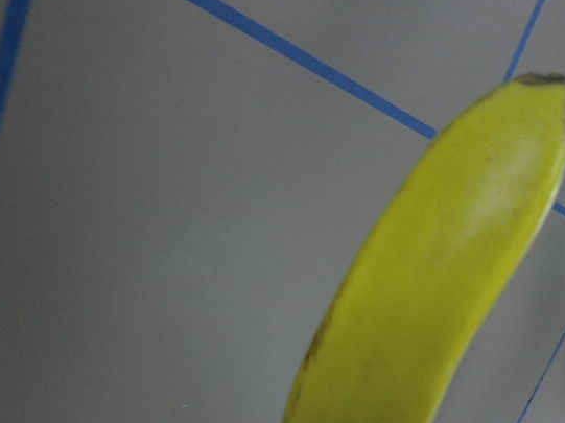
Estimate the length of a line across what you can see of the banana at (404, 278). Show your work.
True size ≈ 3.2 cm
Endpoints: (358, 255), (484, 318)
Size in the image = √((484 − 358)² + (318 − 255)²) = 141 px
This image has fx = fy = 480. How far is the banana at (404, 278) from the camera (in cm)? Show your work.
Depth = focal length × true size / size in the image = 480 × 3.2 / 141 = 10.9 cm
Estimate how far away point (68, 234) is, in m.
0.307
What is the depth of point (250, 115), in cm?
34.3
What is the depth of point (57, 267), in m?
0.311
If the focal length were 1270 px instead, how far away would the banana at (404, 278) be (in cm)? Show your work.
Depth = focal length × true size / size in the image = 1270 × 3.2 / 141 = 28.8 cm
